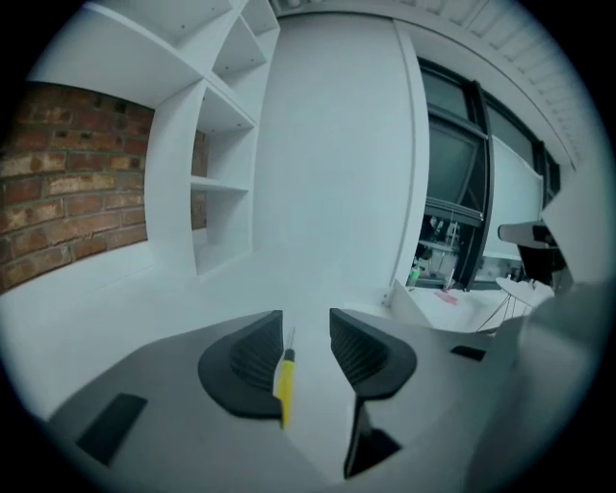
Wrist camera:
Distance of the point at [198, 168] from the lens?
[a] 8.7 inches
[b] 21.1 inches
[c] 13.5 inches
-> [b] 21.1 inches
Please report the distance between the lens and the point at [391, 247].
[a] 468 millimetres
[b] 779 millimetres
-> [b] 779 millimetres
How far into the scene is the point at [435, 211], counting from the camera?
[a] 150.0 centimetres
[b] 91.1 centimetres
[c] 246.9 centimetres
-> [b] 91.1 centimetres
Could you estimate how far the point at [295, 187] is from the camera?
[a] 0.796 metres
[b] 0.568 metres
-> [a] 0.796 metres
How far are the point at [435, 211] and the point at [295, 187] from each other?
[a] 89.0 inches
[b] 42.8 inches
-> [b] 42.8 inches
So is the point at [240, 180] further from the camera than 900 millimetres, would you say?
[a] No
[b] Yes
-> [a] No
